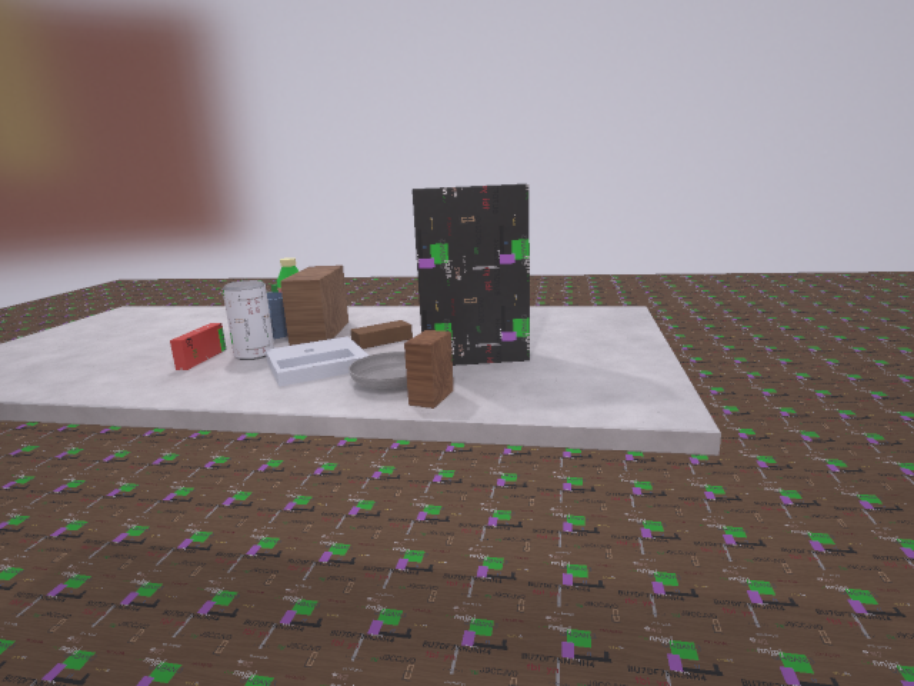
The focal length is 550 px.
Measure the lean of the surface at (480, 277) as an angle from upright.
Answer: 0 degrees.
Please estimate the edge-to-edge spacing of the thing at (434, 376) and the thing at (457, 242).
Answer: 0.086m.
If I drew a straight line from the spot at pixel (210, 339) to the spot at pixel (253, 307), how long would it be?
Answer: 0.109m.
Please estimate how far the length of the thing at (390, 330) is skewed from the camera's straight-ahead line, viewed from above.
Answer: 60 degrees.
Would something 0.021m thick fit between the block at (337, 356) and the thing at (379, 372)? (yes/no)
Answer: No.
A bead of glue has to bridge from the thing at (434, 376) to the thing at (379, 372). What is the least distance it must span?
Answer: 0.006m.
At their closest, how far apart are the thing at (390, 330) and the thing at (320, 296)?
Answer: 0.043m.
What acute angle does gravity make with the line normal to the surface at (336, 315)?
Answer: 90 degrees.
